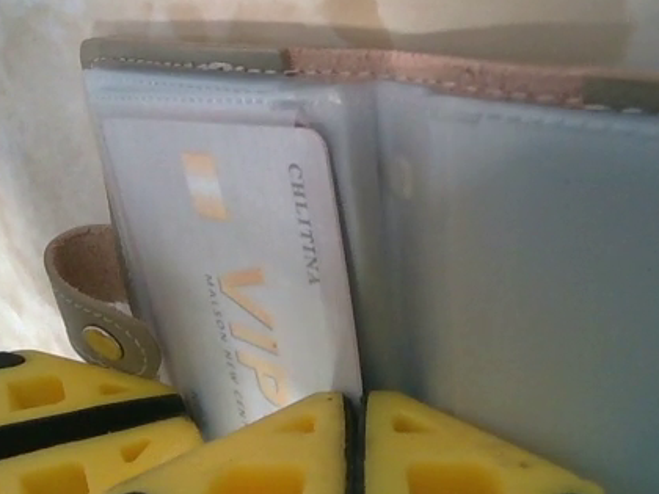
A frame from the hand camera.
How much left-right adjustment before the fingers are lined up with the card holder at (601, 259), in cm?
right: 2.4
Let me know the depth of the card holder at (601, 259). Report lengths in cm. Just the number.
6.2
